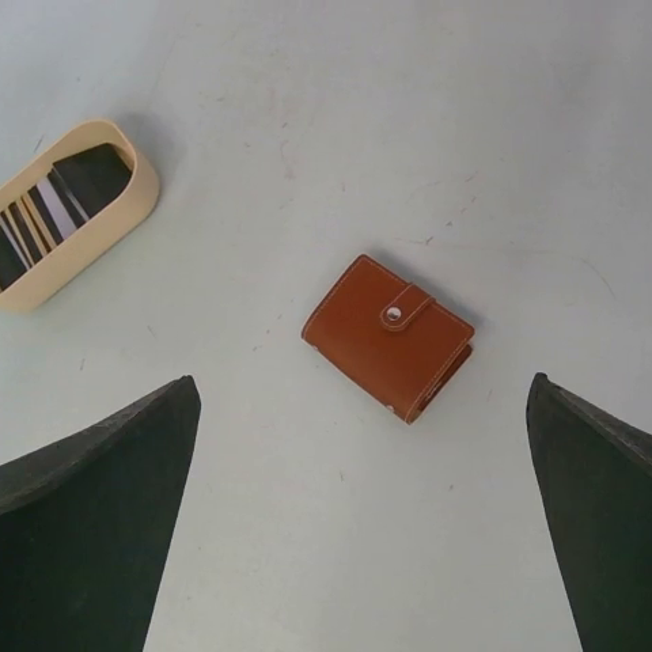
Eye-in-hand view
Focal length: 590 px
Tell me which is closer to the gripper: the reddish-brown leather bifold card holder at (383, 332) or the oval tan tray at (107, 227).
reddish-brown leather bifold card holder
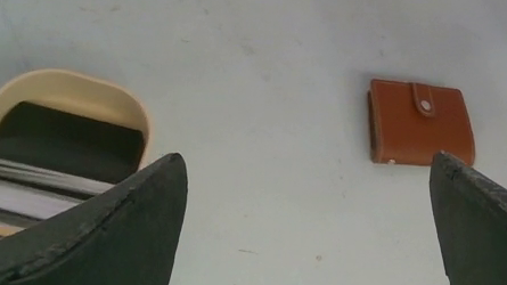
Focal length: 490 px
Tell me which is closer to the gripper: the reddish-brown leather bifold card holder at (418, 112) or the oval tan tray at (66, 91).
oval tan tray
